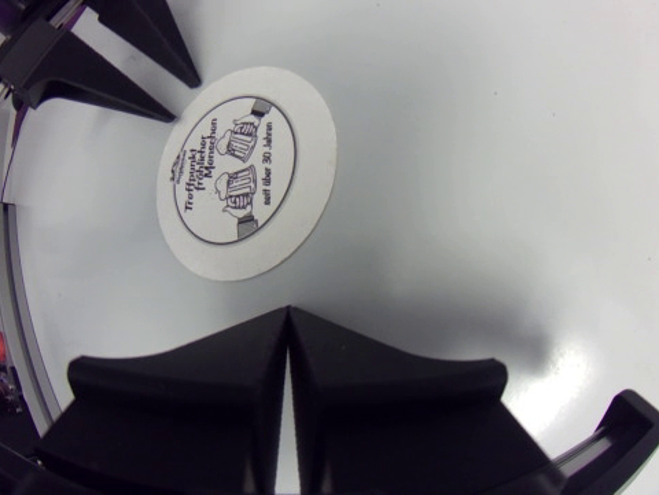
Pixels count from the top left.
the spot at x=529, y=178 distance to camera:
8.9 cm
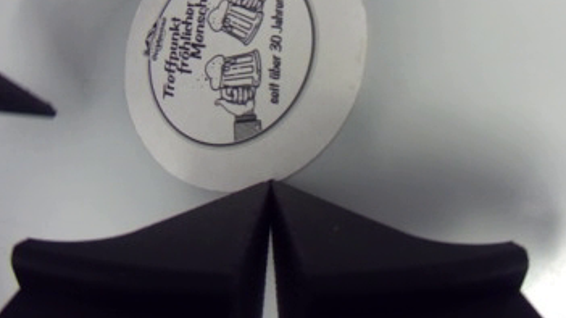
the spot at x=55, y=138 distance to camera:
17.0 cm
